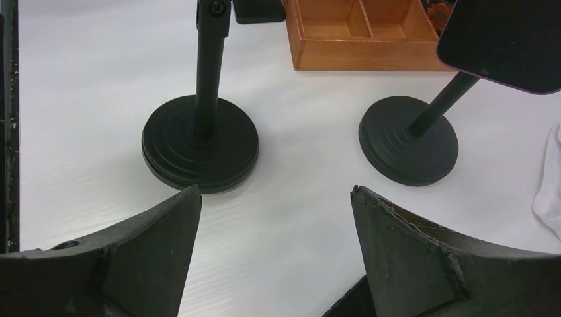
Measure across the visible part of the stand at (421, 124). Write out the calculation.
Actual span ≈ 10.2 cm
Opposite edges: (367, 110), (455, 134)
Span in the image = √((455 − 367)² + (134 − 110)²) = 91 px
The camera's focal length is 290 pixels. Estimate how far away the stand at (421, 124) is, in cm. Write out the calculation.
Distance from the camera = focal length × actual span ÷ span in the image = 290 × 10.2 ÷ 91 = 32.5 cm
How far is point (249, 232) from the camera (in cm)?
26.5
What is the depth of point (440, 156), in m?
0.305
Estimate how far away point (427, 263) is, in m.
0.074
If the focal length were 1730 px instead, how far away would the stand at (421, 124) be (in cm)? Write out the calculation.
Distance from the camera = focal length × actual span ÷ span in the image = 1730 × 10.2 ÷ 91 = 193.9 cm
